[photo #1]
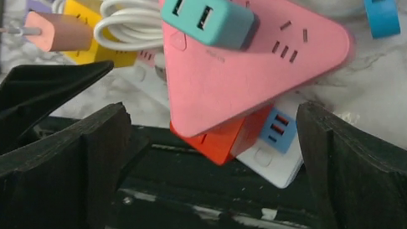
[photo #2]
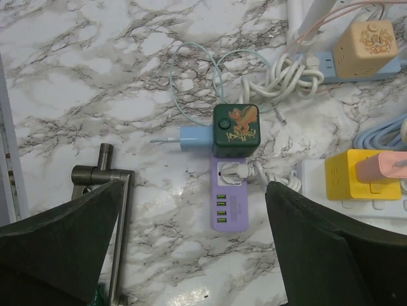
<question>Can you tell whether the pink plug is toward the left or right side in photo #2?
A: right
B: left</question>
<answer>A</answer>
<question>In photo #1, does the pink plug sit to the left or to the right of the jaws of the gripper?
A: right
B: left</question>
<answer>B</answer>
